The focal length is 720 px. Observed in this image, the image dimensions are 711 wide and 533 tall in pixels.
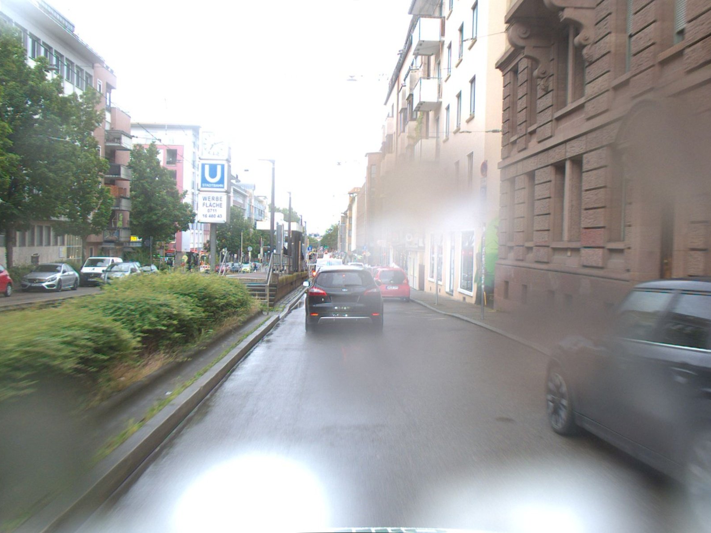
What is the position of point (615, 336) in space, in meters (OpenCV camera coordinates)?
(2.08, 0.53, 5.75)

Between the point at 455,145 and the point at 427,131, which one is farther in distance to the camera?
the point at 427,131

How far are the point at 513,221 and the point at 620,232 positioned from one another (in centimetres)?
831

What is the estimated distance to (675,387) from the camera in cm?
461

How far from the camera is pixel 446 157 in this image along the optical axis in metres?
36.1

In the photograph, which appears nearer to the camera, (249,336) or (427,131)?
(249,336)

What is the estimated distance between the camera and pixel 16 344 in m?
4.86

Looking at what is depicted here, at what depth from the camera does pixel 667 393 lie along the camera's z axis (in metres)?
4.65

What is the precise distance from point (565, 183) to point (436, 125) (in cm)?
2200

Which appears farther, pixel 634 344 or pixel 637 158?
pixel 637 158

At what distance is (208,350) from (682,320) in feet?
25.7

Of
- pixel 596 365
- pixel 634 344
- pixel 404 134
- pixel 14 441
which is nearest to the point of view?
pixel 14 441

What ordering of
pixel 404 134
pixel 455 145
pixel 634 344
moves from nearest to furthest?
1. pixel 634 344
2. pixel 455 145
3. pixel 404 134

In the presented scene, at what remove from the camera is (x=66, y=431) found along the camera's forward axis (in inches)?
213

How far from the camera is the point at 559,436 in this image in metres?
6.53

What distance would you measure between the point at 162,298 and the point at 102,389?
2659mm

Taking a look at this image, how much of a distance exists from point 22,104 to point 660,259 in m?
31.6

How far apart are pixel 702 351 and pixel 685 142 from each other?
7.91 m

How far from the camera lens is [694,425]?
14.4 feet

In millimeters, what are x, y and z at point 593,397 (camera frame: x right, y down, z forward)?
(1983, 1037, 5980)

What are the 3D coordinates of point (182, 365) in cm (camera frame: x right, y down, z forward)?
(-227, 124, 945)

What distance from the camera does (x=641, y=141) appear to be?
12599 mm

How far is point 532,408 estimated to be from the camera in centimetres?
773
